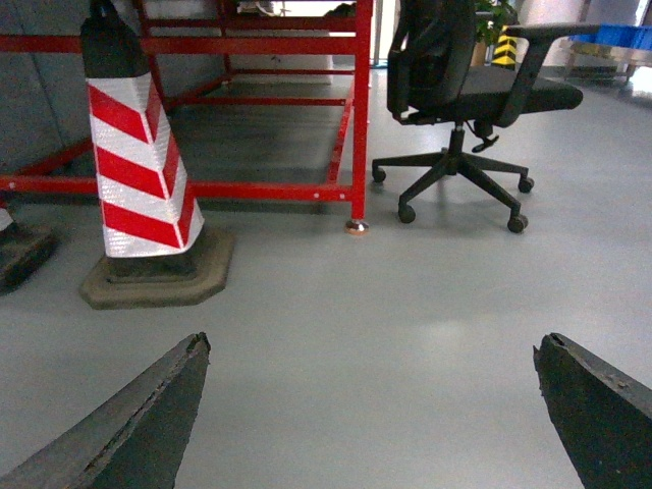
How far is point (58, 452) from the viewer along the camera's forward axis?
0.066 m

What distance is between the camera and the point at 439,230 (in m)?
1.360

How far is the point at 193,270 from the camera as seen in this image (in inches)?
42.22

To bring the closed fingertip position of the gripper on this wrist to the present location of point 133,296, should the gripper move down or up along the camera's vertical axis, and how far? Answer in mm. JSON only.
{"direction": "down", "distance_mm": 84}

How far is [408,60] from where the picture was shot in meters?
1.257

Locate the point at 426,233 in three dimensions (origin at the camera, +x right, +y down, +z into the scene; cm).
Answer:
(30.5, -6.5, 133.9)

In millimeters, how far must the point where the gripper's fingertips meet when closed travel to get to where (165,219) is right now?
1001

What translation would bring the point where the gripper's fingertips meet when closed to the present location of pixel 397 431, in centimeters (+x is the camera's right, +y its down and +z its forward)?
(10.9, 30.1, 64.3)

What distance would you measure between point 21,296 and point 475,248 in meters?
1.270

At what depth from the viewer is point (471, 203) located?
1545 mm

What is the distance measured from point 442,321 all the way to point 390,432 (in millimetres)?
329

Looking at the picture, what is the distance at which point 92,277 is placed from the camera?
3.546 feet

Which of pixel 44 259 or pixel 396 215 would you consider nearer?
pixel 44 259

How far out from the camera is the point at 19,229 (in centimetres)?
121.0

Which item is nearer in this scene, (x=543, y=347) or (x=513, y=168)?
(x=543, y=347)

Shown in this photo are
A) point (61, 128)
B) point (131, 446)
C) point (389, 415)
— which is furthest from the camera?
point (61, 128)

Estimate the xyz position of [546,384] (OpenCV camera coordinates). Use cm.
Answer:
(5.0, 3.1, 9.5)

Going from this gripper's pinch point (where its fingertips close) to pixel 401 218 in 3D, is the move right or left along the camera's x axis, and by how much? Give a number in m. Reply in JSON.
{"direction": "right", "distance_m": 0.225}

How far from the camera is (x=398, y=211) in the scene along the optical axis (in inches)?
55.19

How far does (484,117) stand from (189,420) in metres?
1.311

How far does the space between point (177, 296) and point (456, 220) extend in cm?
93.5

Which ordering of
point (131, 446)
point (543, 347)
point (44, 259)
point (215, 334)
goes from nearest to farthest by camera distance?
point (131, 446)
point (543, 347)
point (215, 334)
point (44, 259)

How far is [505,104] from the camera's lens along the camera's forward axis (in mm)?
1185

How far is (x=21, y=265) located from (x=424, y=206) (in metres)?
1.270

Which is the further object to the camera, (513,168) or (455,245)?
(513,168)

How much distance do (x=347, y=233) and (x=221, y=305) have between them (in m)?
0.491

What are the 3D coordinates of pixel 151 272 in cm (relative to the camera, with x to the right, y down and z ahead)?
(-46.7, 4.8, 105.2)
